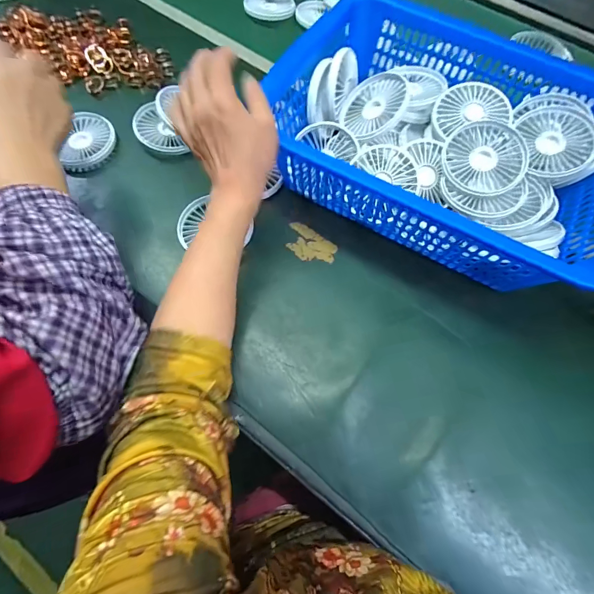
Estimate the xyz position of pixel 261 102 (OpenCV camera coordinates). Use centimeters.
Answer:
(-3.2, -17.7, 30.3)

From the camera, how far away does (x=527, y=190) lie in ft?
1.191

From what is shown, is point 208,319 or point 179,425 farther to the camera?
point 208,319

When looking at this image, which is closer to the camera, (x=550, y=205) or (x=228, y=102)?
(x=228, y=102)

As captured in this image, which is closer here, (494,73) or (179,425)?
(179,425)

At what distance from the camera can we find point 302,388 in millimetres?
349

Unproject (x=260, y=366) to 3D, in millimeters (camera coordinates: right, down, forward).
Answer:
(-39, 74, 354)

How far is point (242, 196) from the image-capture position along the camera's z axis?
303 mm

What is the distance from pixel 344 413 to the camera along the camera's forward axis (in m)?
0.343

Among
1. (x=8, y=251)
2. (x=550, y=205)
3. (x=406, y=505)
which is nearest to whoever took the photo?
(x=8, y=251)

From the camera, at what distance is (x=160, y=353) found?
26.8 cm

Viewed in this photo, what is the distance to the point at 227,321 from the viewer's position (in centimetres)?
32.0

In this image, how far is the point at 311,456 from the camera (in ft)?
1.058

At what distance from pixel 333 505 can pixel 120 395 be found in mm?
213

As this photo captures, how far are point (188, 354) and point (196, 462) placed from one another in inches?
3.52

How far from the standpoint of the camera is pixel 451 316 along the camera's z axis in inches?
15.25

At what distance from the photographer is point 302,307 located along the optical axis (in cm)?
37.7

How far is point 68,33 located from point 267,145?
1.579 feet

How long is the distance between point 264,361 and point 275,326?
0.041 m

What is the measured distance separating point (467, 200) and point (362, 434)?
0.280 meters

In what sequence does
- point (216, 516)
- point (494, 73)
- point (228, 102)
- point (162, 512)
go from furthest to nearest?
1. point (494, 73)
2. point (228, 102)
3. point (216, 516)
4. point (162, 512)

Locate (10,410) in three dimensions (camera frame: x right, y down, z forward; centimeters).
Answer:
(-16.8, 6.7, 19.6)

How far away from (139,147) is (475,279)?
46.5cm
